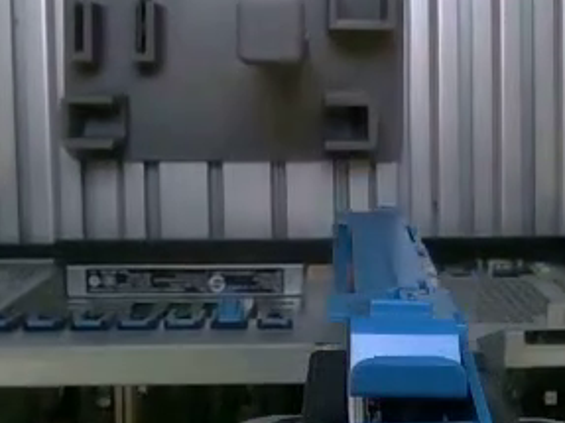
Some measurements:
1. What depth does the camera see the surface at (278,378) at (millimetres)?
About 328 millimetres.
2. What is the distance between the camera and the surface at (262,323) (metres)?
About 0.348 metres.
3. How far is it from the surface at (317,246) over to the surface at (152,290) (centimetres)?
Close to 10.2 centimetres.
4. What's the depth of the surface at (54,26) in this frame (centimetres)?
Roughly 47.4 centimetres.
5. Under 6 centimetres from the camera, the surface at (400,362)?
no
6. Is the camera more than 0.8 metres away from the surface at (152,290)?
no
